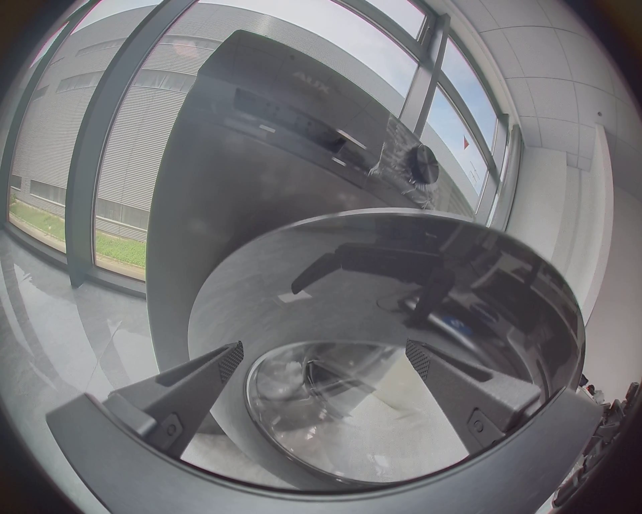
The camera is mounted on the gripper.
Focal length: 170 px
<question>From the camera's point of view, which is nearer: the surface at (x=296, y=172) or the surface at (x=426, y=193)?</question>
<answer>The surface at (x=296, y=172).</answer>
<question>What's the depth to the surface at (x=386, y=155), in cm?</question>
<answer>About 18.5cm.</answer>
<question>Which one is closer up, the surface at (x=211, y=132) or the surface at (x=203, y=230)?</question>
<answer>The surface at (x=211, y=132).</answer>
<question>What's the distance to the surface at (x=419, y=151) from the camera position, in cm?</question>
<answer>About 20.9cm.</answer>
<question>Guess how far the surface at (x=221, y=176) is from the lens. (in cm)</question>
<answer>About 14.2cm.</answer>
